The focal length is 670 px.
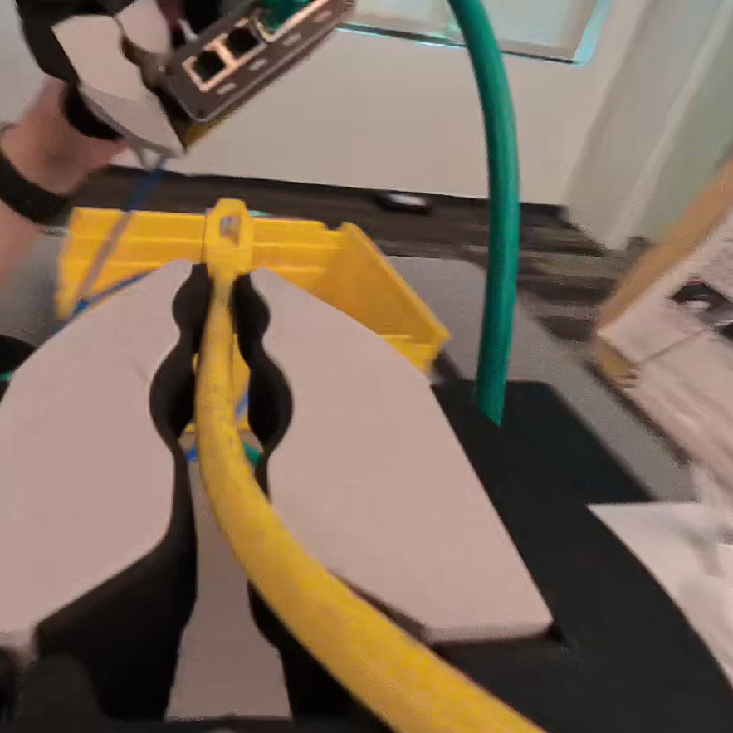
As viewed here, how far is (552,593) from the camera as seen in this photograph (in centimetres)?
7.5

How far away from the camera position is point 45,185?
36.3 centimetres

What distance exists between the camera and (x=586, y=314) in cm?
277.4

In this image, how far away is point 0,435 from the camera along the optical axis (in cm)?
8.0

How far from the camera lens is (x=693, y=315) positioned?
478 millimetres

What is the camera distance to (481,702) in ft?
0.19

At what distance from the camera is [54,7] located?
0.27 metres

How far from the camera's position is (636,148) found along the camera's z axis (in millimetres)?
3370

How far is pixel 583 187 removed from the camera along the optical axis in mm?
3663
